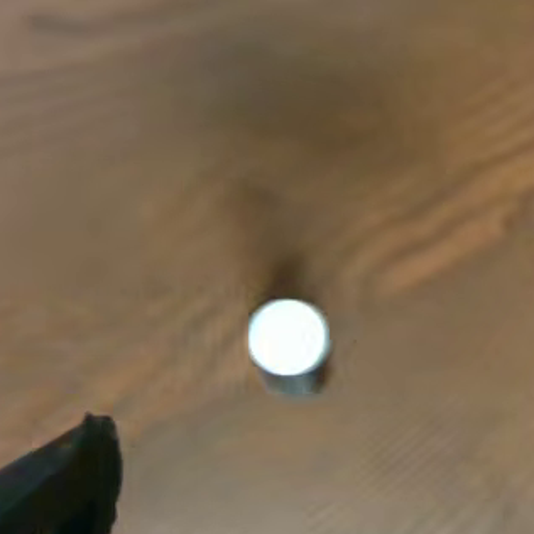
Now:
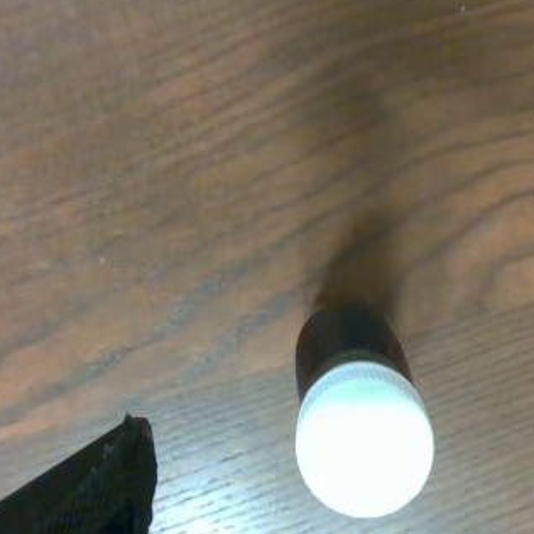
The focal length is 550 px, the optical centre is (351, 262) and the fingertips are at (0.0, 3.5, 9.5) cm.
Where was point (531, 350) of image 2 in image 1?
[410, 321]
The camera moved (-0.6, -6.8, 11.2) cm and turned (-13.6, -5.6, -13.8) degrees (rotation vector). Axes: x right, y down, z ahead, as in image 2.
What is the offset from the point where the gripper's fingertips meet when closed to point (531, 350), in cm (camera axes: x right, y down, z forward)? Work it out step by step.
Match in image 1: (410, 321)
Lens distortion: small
Without the rotation = (410, 321) rotated by (13.6, 5.6, 13.8) degrees = (465, 210)
Parallax in y = 210 - 350 = -140 px
Pixels from centre = 210 - 262 = -52 px
Depth = (focal length * move down - pixels from centre * move ahead) / parallax = (550 * (-6.8) - (-52) * 11.2) / (-140) = (-3740 - (-582.4)) / (-140) = -3157.6 / (-140) = 22.6 cm
Right of the camera = (x - centre x) * depth / focal length = (531 - 351) * 22.6 / 550 = 7.4 cm
Down from the camera = (y - centre y) * depth / focal length = (350 - 262) * 22.6 / 550 = 3.6 cm
Offset = (right, down, depth) - fingertips = (7.4, 3.6, 22.6) - (0.0, 3.5, 9.5) = (7.4, 0.1, 13.1) cm
If I closed now, would that point be between the fingertips? no
